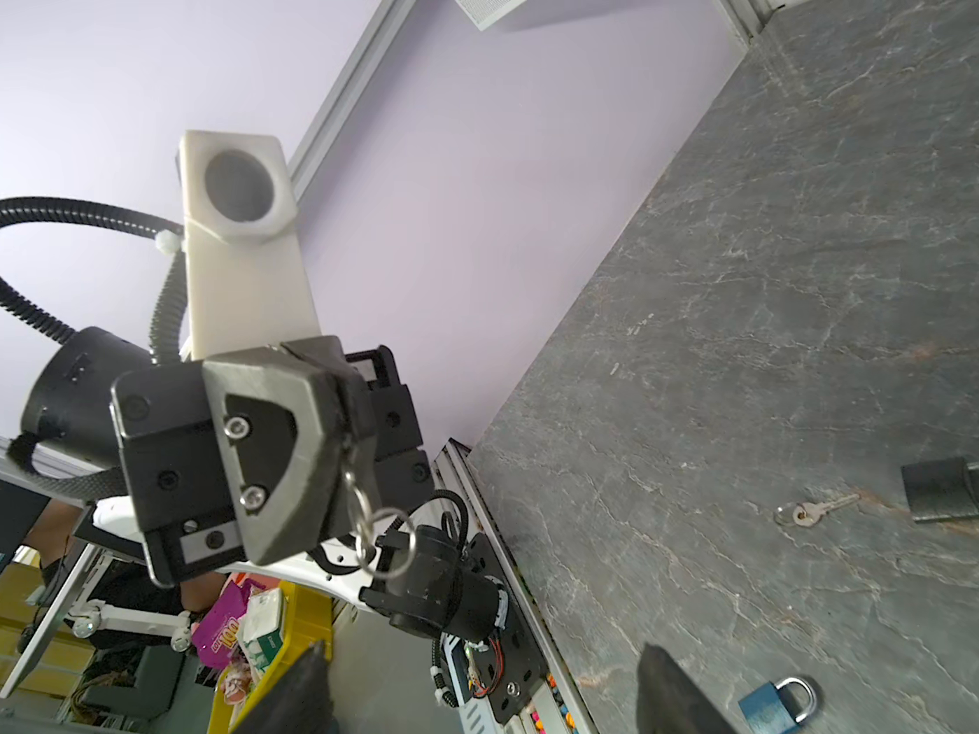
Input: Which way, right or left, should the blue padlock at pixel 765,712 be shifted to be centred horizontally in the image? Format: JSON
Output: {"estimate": "left"}
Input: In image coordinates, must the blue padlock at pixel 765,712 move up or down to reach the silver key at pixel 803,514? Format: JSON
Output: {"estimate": "up"}
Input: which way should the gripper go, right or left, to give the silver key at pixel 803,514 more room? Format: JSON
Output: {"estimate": "left"}
